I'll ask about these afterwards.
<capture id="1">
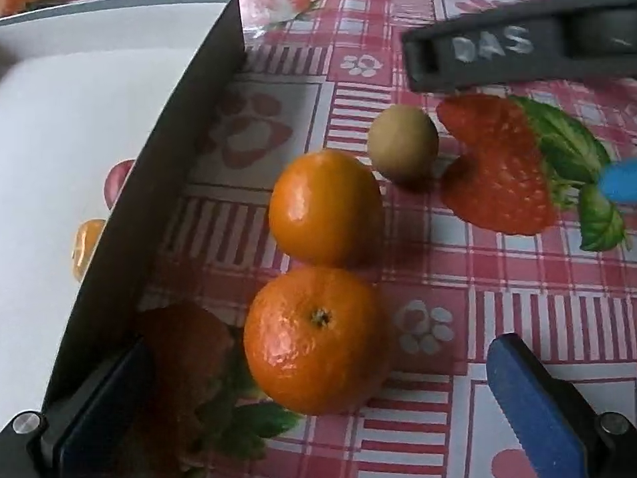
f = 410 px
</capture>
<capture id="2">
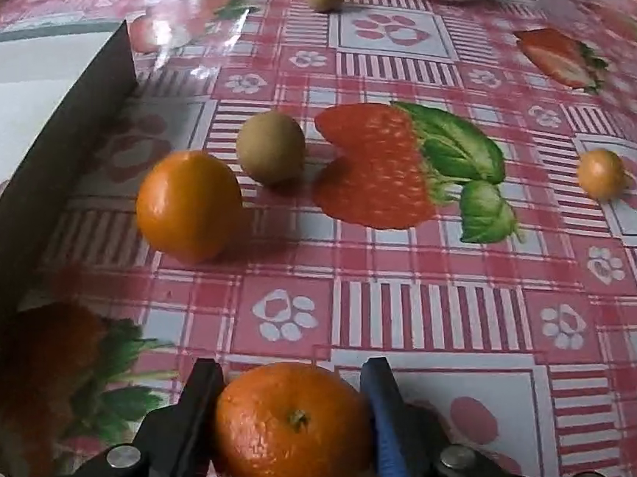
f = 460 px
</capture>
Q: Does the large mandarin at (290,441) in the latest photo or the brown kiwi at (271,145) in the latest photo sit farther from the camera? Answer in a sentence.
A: I'd go with the brown kiwi.
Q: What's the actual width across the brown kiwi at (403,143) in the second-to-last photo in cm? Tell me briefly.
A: roughly 2.6 cm
